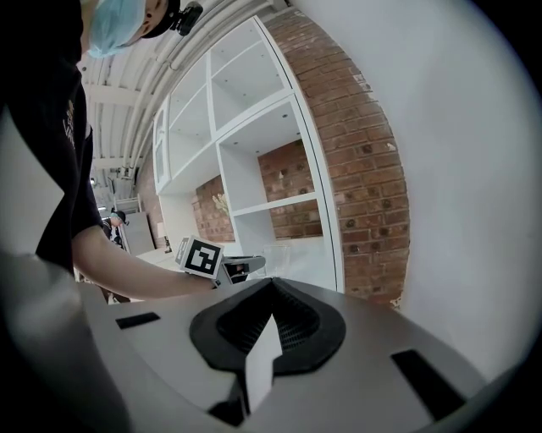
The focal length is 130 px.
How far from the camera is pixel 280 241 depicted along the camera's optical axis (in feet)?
1.95

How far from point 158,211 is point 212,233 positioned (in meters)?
1.35

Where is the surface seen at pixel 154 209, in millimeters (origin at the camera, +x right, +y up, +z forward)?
(-1939, 97, 1651)

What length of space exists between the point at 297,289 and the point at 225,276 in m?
0.18

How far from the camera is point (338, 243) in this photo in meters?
0.26

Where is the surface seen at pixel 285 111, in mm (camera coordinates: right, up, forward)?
(34, 276, 283)

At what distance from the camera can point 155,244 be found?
1.88 metres

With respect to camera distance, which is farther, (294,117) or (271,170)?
(271,170)

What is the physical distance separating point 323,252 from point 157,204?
2190 mm

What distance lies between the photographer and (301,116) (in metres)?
0.25

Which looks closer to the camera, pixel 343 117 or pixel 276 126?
pixel 276 126

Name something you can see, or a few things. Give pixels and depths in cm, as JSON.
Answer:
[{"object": "brick wall", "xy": [339, 170], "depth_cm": 49.7}]

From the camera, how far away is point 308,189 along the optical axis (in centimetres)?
57.1

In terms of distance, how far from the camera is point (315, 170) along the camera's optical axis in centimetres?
25.8

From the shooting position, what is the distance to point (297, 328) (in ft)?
0.22

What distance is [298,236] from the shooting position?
63.5cm

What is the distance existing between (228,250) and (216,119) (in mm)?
709

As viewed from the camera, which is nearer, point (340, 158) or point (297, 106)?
point (297, 106)
